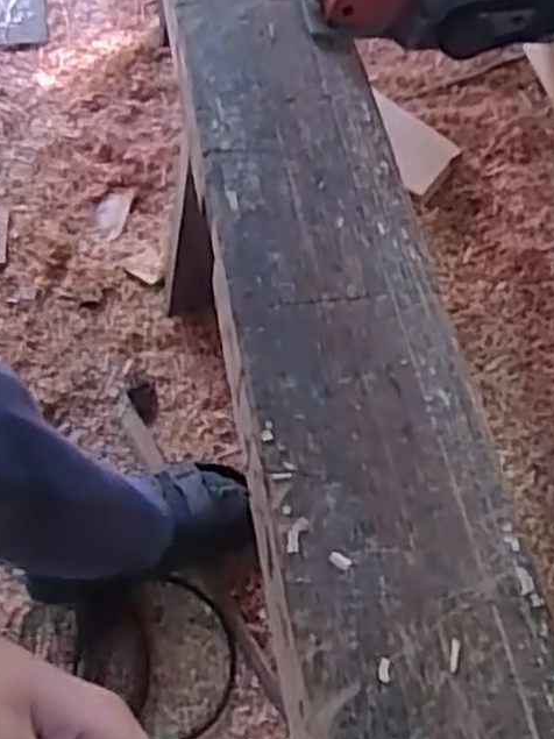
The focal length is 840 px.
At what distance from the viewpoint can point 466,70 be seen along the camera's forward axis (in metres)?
1.203

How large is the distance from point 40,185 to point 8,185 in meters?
0.046

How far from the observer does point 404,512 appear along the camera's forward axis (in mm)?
440

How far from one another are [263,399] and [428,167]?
69.2 cm

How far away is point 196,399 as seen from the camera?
1024 millimetres

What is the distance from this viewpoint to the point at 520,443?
0.909 meters

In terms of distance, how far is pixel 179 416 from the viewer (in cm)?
102.1

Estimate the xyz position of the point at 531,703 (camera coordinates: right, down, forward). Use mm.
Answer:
(116, 154, 404)

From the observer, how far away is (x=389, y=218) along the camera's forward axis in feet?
1.768

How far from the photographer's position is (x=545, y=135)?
1.146 meters

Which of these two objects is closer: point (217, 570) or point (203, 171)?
point (203, 171)

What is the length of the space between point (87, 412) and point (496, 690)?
2.348ft

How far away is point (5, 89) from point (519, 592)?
1.173 m

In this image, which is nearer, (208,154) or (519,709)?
(519,709)

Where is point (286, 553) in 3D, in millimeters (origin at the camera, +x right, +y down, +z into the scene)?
(4, 90, 418)

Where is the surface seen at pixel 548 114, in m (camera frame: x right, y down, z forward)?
(0.363, -0.344, 1.162)

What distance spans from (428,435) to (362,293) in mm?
96

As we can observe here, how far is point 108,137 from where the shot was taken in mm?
1239

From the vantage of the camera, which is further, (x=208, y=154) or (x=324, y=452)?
(x=208, y=154)

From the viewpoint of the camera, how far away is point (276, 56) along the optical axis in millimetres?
606

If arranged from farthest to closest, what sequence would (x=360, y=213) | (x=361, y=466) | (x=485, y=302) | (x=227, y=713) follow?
(x=485, y=302)
(x=227, y=713)
(x=360, y=213)
(x=361, y=466)

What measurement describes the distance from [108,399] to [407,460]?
25.37 inches

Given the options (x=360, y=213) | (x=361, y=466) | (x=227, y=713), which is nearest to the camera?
(x=361, y=466)
